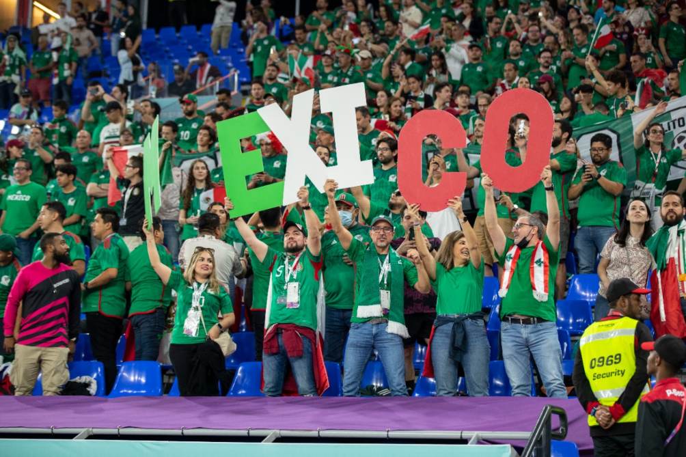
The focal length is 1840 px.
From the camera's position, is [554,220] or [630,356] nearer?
[630,356]

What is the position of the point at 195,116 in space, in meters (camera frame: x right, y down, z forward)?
(-2.08, -1.58, 25.98)

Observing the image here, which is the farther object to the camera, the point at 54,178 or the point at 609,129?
the point at 54,178

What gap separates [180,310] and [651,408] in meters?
5.97

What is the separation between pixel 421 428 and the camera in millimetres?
11195

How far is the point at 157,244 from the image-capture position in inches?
682

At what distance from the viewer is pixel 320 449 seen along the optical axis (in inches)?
423

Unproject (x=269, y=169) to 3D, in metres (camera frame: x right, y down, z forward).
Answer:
(-0.86, -0.70, 21.59)

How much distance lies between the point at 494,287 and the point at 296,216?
208 cm

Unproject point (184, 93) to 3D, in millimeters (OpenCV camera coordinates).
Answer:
(-3015, -2567, 34937)

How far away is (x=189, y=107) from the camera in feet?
85.0

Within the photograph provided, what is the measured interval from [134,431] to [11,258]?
6.66m

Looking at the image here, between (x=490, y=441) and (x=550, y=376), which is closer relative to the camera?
(x=490, y=441)

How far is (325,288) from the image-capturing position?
15.8m

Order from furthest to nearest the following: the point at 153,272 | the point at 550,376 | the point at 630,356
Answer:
the point at 153,272 > the point at 550,376 > the point at 630,356

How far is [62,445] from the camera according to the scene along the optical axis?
1150 centimetres

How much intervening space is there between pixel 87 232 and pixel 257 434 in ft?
38.9

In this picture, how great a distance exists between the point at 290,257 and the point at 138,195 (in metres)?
5.63

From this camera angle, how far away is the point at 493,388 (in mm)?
14148

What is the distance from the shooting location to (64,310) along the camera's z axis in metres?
15.9

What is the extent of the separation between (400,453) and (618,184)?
25.5 ft

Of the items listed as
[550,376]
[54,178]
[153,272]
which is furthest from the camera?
[54,178]

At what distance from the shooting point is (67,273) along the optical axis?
16.1m
